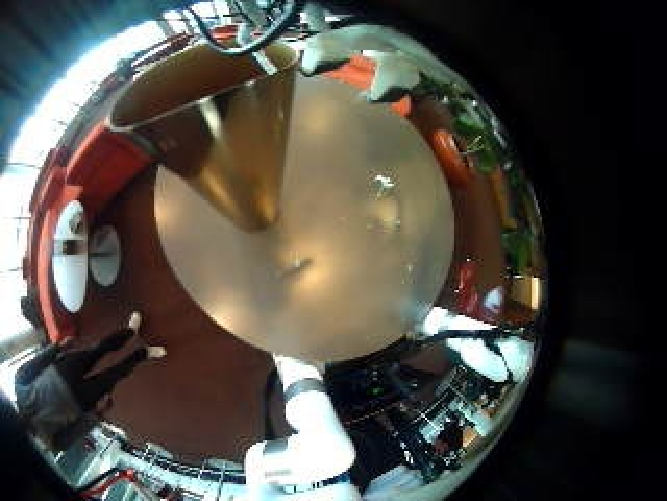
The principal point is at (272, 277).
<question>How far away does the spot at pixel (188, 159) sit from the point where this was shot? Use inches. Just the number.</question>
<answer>2.5</answer>
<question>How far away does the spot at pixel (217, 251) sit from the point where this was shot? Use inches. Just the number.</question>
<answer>12.2</answer>
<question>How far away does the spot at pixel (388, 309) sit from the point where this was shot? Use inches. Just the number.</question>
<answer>12.8</answer>
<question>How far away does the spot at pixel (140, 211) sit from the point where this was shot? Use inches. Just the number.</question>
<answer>41.7</answer>
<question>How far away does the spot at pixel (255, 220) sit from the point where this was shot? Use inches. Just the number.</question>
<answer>8.5</answer>
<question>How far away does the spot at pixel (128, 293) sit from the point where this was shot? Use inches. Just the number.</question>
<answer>45.1</answer>
